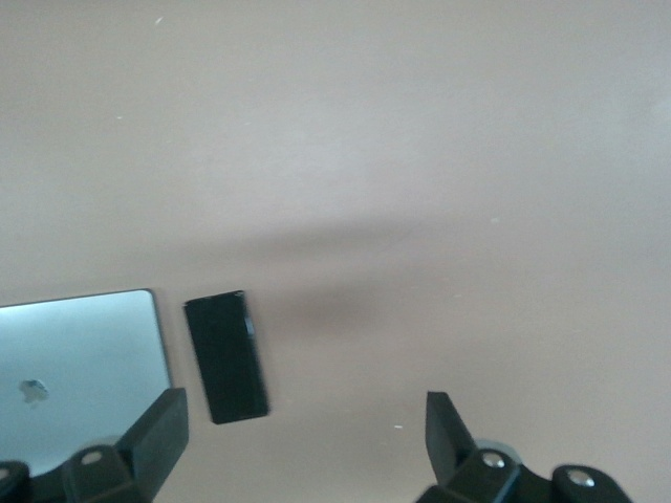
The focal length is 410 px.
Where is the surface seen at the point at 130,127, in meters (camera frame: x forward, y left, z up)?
(0.444, 0.229, 0.139)

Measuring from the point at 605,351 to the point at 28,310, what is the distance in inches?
27.65

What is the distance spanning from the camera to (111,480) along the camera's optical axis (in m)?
0.098

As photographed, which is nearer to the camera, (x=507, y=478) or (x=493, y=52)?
(x=507, y=478)

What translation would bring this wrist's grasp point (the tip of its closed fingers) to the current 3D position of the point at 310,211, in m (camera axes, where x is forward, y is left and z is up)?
(0.305, 0.021, 0.108)

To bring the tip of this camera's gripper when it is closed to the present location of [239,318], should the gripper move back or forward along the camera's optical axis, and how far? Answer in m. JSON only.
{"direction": "forward", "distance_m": 0.312}

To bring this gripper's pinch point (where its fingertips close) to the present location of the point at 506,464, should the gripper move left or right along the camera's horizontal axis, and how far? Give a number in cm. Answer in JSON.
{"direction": "right", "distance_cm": 5.4}

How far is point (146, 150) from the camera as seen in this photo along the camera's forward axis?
1.471 ft

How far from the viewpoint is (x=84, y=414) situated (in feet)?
1.575

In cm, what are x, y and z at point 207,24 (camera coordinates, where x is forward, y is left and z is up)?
(43.3, 14.1, 24.6)

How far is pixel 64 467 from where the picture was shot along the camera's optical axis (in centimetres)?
10.4

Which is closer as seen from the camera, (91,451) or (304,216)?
(91,451)

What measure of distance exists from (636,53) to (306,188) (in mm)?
409

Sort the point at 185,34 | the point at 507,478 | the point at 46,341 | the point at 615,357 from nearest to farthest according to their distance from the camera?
the point at 507,478
the point at 185,34
the point at 46,341
the point at 615,357

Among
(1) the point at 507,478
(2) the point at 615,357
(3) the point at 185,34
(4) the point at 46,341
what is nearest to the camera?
(1) the point at 507,478

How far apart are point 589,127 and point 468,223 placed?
181 millimetres

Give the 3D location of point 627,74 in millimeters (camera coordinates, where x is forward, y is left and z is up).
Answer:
(465, -335, 207)

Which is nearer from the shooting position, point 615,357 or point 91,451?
point 91,451

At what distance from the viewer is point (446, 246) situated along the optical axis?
1.587 ft

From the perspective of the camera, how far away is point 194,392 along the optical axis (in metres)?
0.493

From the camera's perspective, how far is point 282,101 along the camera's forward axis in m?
0.449

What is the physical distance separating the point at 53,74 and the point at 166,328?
11.92 inches

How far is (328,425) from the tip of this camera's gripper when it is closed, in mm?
381

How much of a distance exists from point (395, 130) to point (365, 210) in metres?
0.096

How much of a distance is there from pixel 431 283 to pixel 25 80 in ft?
1.649

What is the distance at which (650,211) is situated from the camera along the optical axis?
1.612 feet

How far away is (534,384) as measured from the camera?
1.697ft
